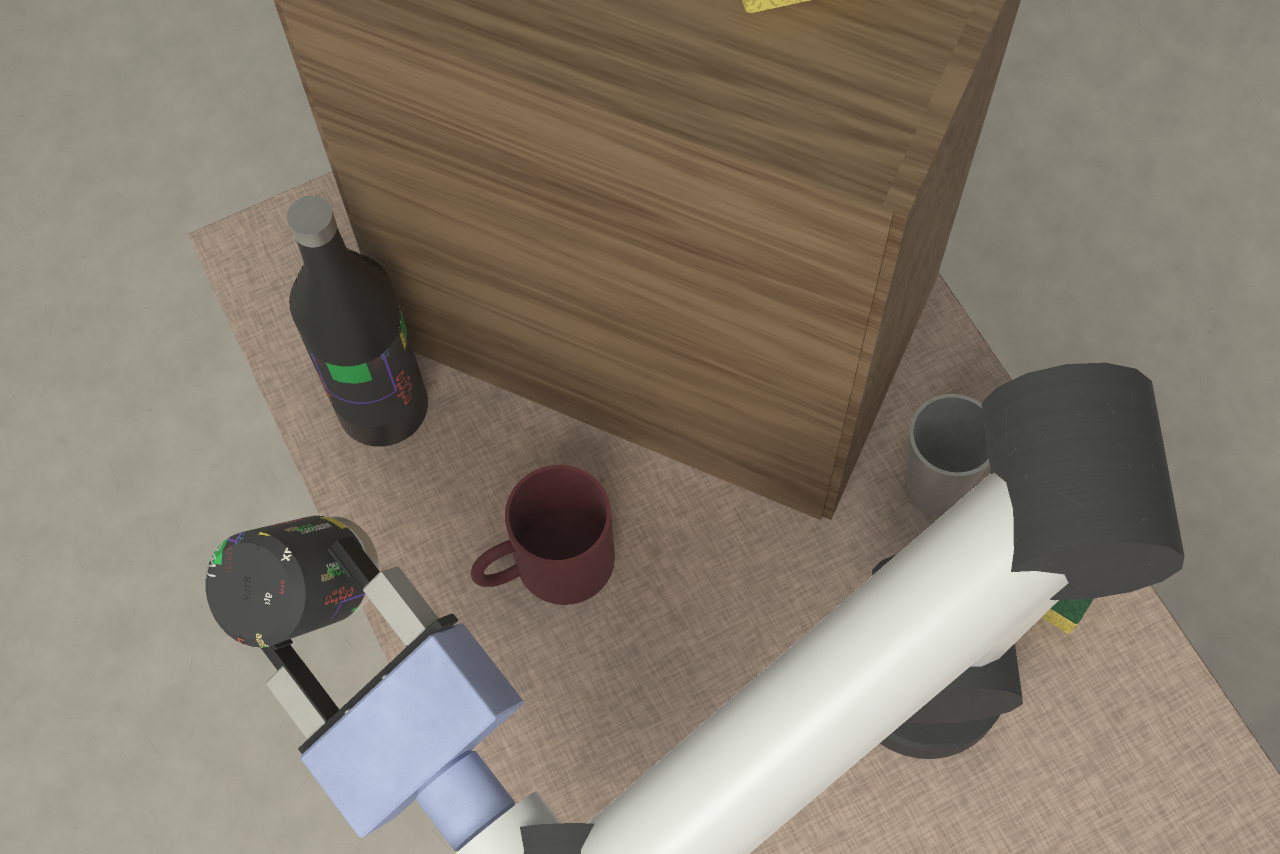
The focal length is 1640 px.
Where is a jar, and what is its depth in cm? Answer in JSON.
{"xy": [284, 580], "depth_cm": 93.9}
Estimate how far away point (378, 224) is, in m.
1.189
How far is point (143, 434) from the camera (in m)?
2.227
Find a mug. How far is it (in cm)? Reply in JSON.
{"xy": [555, 530], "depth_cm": 131.1}
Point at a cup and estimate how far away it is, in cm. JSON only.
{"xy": [946, 447], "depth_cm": 130.6}
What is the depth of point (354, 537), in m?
1.007
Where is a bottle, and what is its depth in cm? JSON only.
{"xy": [354, 331], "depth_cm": 117.3}
